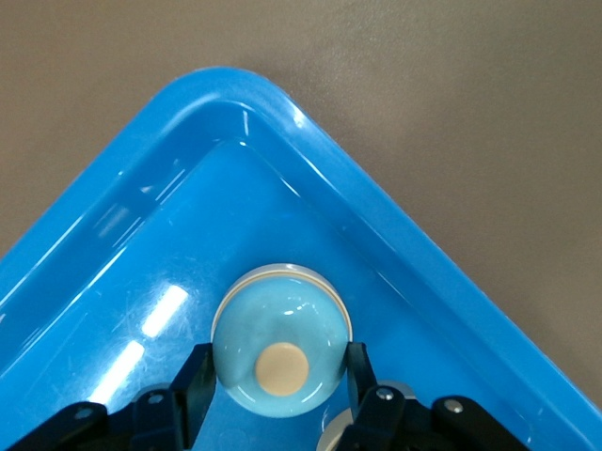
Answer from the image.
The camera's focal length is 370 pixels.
point (429, 81) observed depth - 17.6 cm.
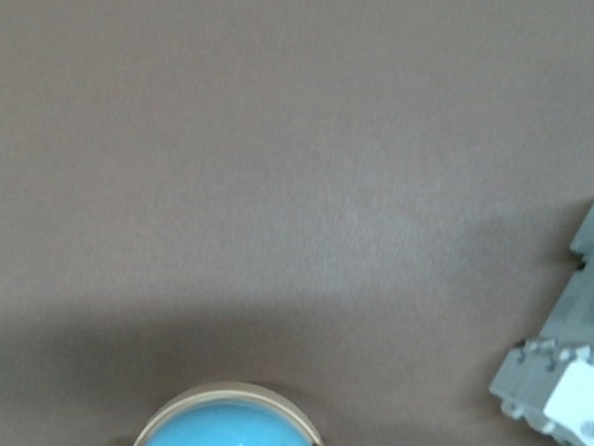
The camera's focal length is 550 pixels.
point (174, 275) observed depth - 17.0 cm.
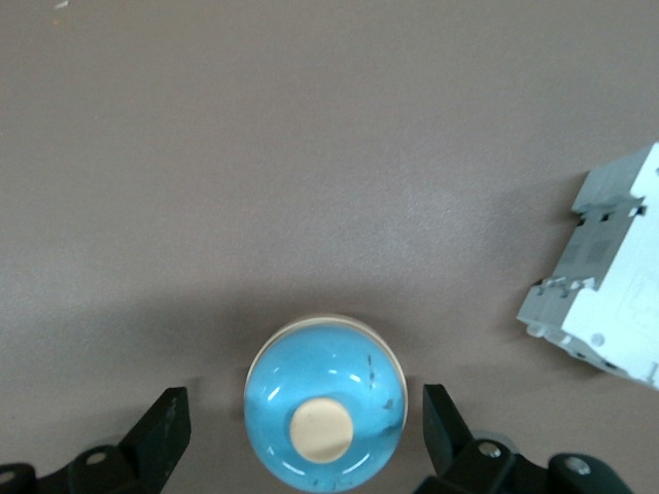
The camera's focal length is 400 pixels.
point (234, 277) observed depth - 16.8 cm.
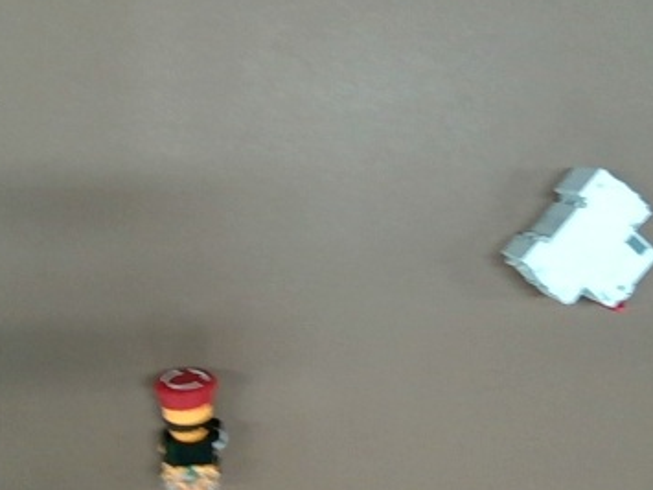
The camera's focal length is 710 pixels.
the white breaker @ (584, 238) observed depth - 43.4 cm.
